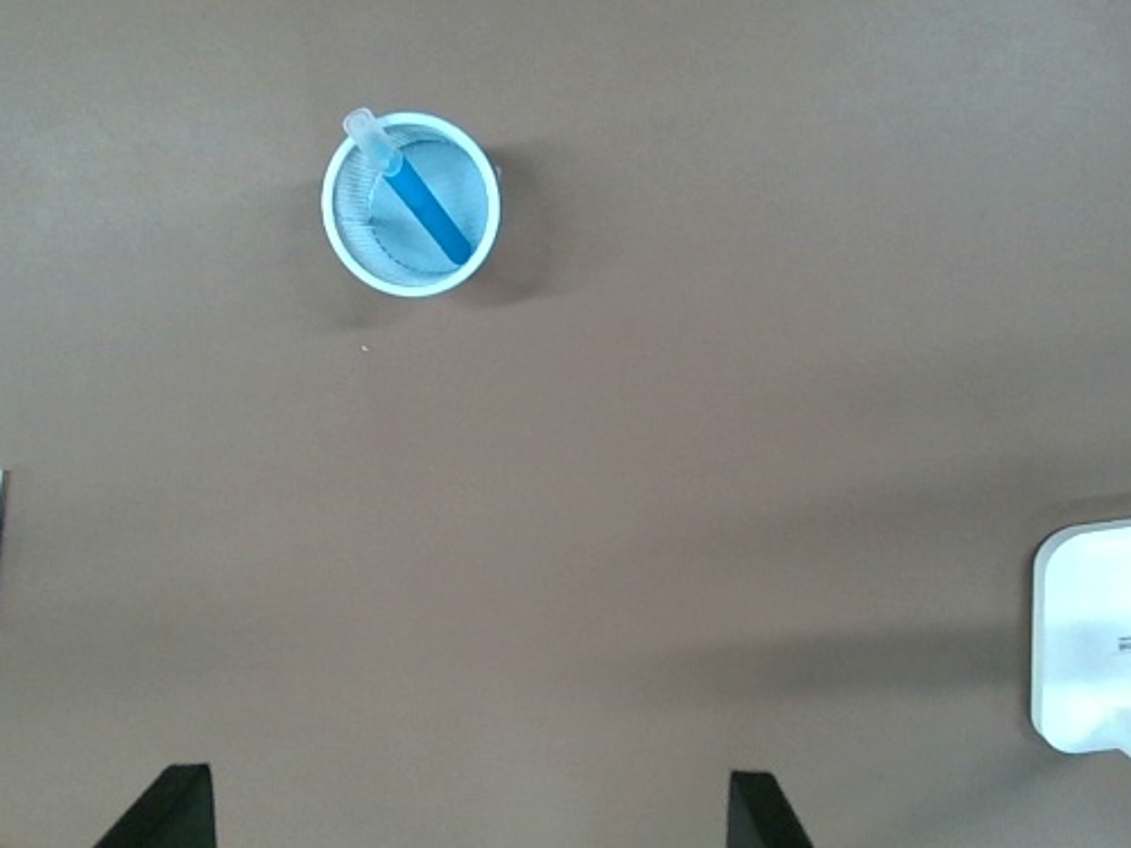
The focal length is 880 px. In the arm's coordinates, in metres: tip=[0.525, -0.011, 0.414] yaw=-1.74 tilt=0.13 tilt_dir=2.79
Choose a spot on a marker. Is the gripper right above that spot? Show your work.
Marker: at (417, 191)
Spot straight below the gripper: (528, 410)
Gap right in the picture ~ -0.056 m
Gap up in the picture ~ 0.131 m
Picture right, in the arm's axes = (cos(yaw), sin(yaw)) = (cos(-1.74), sin(-1.74)) = (-0.168, -0.986)
Picture up, in the arm's axes = (-sin(yaw), cos(yaw)) = (0.986, -0.168)
Move = gap right * picture right + gap up * picture up = -0.056 * (-0.168, -0.986) + 0.131 * (0.986, -0.168) = (0.139, 0.033) m
New position = tip + move = (0.525, -0.011) + (0.139, 0.033) = (0.664, 0.022) m
Distance to move = sqrt(0.139**2 + 0.033**2) = 0.143 m
Lined up (within 0.02 m)? 0.143 >= 0.02, so no
